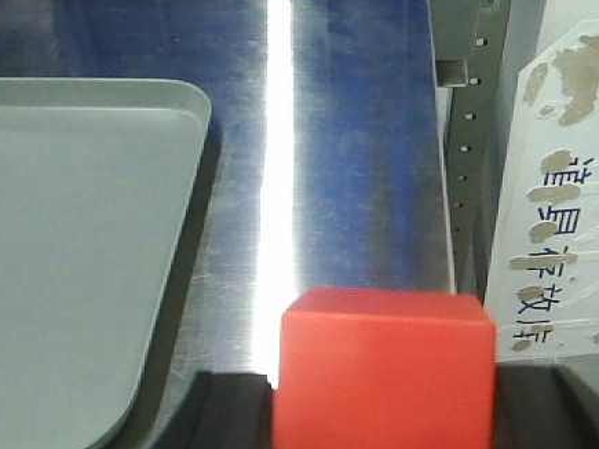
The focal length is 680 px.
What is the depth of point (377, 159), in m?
0.40
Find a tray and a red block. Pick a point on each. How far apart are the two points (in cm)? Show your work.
Tray: at (66, 174), depth ~ 38.3 cm
Red block: at (384, 401), depth ~ 10.4 cm
Gap in the image plane ~ 18.4 cm
Depth gap = 38.3 - 10.4 = 27.9 cm
Distance = sqrt(gap in the image plane**2 + depth gap**2) = sqrt(18.4**2 + 27.9**2) = 33.4 cm
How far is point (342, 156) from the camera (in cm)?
40.2
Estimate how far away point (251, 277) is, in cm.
34.1
